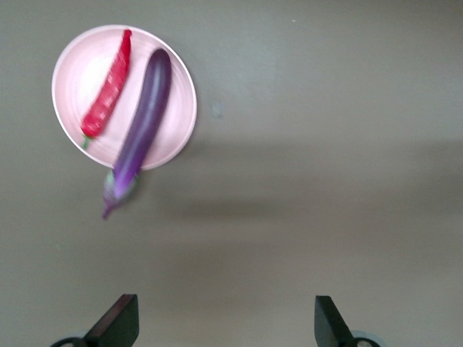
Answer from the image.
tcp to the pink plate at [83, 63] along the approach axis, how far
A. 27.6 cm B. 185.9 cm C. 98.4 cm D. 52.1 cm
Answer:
A. 27.6 cm
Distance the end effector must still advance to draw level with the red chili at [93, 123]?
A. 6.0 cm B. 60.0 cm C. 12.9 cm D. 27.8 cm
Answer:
D. 27.8 cm
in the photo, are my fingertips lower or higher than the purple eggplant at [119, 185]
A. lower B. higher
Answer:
A. lower
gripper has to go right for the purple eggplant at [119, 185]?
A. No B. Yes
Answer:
A. No
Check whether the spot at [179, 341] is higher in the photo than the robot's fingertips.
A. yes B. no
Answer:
B. no
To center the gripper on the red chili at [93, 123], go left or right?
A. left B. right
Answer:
A. left
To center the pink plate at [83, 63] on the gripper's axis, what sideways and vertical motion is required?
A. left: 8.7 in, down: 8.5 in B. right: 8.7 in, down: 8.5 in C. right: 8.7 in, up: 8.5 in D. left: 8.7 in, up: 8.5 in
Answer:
D. left: 8.7 in, up: 8.5 in
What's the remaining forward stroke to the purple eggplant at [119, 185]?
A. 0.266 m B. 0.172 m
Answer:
A. 0.266 m
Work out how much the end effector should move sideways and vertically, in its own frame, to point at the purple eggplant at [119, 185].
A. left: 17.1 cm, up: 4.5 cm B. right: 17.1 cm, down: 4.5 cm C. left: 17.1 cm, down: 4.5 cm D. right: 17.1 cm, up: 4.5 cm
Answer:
A. left: 17.1 cm, up: 4.5 cm
